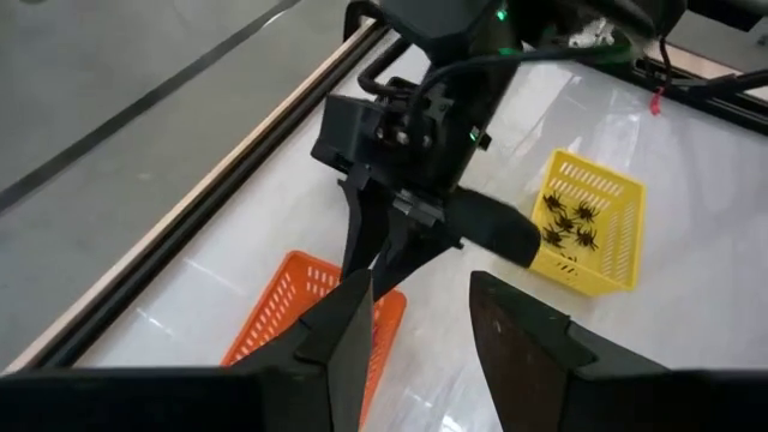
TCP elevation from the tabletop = 27 centimetres
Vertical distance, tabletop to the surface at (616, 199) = 3 centimetres
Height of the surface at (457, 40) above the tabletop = 26 centimetres
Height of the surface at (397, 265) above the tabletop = 13 centimetres
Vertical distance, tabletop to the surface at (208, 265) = 0 centimetres
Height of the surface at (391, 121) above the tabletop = 22 centimetres
